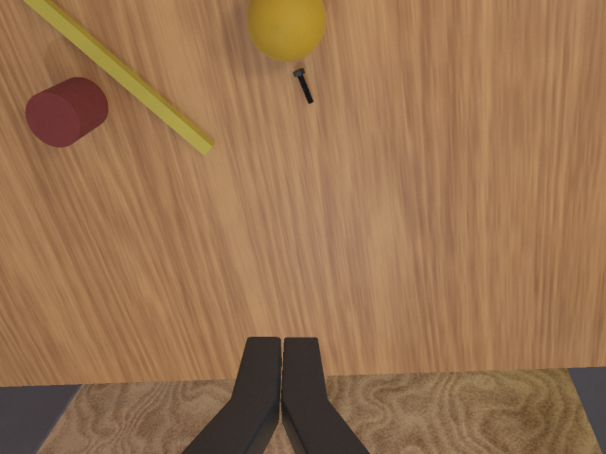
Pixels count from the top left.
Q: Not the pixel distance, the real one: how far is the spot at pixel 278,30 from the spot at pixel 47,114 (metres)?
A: 0.150 m
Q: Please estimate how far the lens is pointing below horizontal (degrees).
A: 60 degrees
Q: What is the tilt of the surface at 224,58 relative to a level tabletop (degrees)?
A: 0 degrees
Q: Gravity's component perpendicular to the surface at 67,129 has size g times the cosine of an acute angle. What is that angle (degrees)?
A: 0 degrees
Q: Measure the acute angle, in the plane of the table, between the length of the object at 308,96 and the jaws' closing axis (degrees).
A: 68 degrees
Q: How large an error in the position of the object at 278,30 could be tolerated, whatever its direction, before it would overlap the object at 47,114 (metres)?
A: 0.112 m
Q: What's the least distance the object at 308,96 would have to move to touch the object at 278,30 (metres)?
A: 0.013 m
